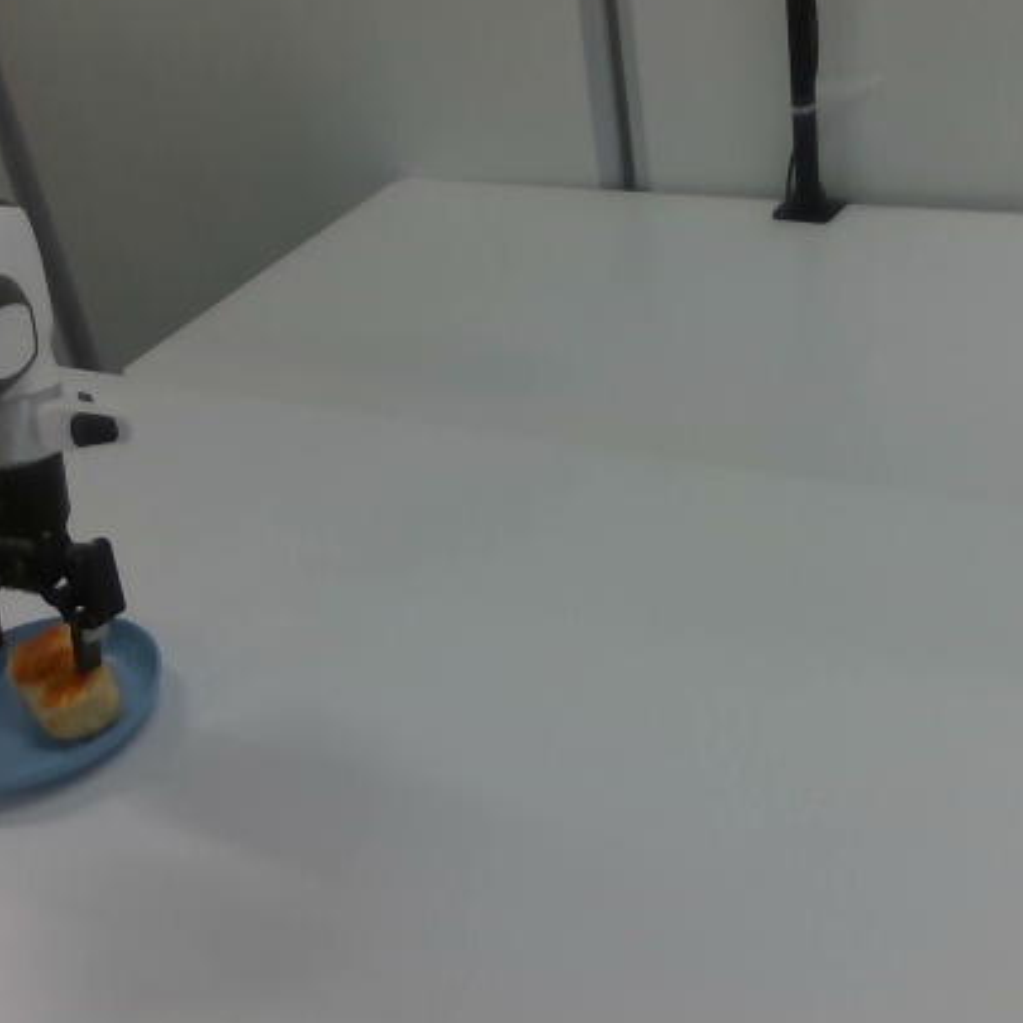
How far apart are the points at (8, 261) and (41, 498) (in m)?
0.173
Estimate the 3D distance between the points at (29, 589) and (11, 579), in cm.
1.6
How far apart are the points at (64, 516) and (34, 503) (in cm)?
3.1
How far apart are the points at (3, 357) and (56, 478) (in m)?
0.142
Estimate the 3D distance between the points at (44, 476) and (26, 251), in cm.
16.0
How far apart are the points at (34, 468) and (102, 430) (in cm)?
5.5
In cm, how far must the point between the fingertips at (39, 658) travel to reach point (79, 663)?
5.0
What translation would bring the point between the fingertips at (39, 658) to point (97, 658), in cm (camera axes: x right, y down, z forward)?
5.2, -0.2, -2.5
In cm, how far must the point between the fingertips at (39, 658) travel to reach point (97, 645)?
6.0
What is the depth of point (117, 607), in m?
1.132
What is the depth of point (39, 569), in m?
1.120
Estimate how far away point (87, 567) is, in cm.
110.3
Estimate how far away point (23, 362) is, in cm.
101.3
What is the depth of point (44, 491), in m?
1.099
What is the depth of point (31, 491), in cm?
109.2
